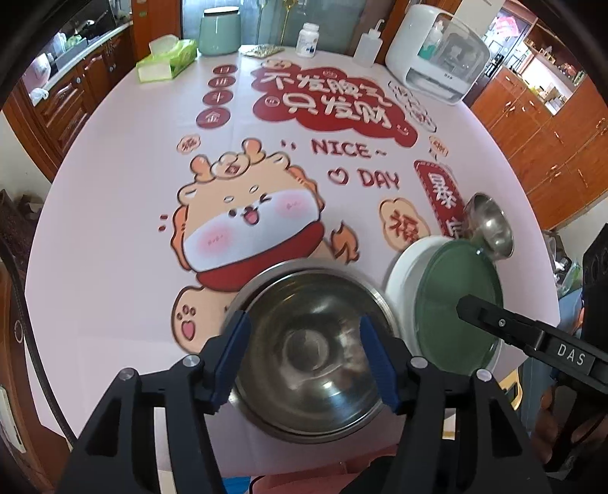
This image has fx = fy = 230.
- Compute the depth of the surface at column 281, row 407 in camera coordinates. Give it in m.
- Maybe 0.155 m.
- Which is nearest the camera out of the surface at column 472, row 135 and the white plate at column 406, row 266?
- Looks like the white plate at column 406, row 266.
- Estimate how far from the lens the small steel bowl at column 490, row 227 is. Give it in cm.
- Roughly 28.7 cm.
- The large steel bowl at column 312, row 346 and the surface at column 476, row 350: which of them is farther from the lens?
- It would be the surface at column 476, row 350.
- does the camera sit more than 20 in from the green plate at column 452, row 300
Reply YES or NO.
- NO
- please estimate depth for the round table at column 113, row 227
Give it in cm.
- Looks like 21.6 cm.
